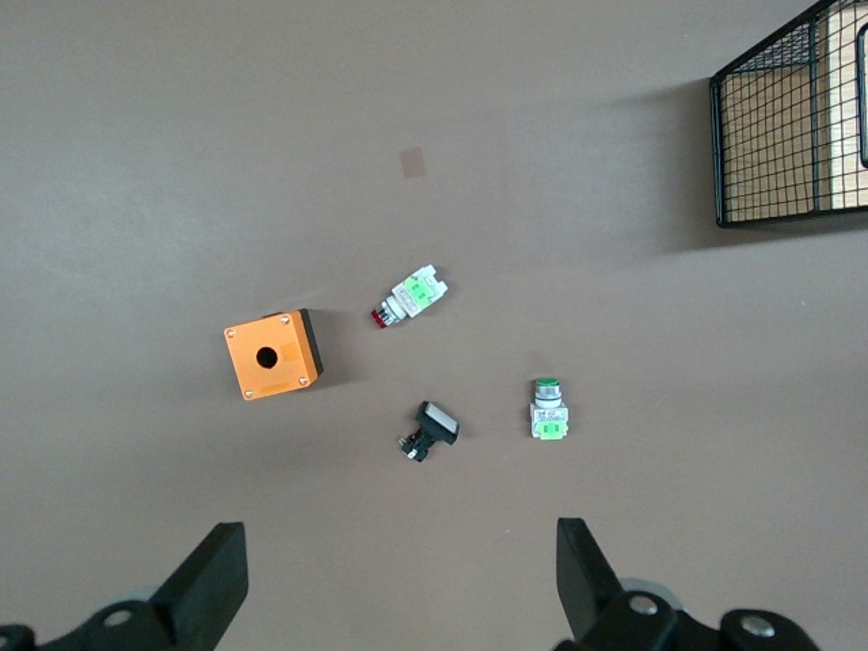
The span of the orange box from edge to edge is 84 millimeters.
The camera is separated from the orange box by 526 millimeters.
